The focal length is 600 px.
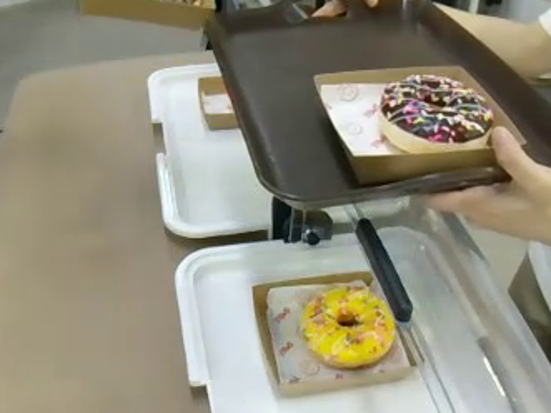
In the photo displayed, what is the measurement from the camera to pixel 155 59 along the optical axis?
3.700 feet

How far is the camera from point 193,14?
60.2 centimetres

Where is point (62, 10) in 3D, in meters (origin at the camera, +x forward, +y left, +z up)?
(3.836, 1.421, 1.369)

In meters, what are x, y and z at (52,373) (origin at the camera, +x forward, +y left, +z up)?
(0.562, 0.223, -0.164)

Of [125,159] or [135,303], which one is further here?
[125,159]

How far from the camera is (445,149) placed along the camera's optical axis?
1.508 ft

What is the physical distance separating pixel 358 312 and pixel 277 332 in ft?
0.28

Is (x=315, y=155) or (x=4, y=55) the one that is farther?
(x=4, y=55)

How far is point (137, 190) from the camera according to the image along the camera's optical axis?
0.80 meters

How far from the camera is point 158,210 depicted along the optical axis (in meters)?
0.77

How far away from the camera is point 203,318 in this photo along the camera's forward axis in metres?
0.62

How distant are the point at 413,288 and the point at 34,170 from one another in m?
0.56

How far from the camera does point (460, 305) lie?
638mm

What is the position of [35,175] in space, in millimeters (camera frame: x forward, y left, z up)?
(829, 343, 51)

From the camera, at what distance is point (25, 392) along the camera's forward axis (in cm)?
54.2

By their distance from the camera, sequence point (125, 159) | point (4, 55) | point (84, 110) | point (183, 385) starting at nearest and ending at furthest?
point (183, 385) → point (125, 159) → point (84, 110) → point (4, 55)

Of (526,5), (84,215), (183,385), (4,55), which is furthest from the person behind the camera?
(4,55)

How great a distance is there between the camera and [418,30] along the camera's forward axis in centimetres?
71.5

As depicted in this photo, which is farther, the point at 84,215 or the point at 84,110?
the point at 84,110

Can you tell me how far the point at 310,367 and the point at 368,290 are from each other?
105 millimetres

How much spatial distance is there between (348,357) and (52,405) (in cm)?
28.9

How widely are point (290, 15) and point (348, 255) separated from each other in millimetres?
302

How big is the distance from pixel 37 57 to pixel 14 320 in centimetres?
297.5
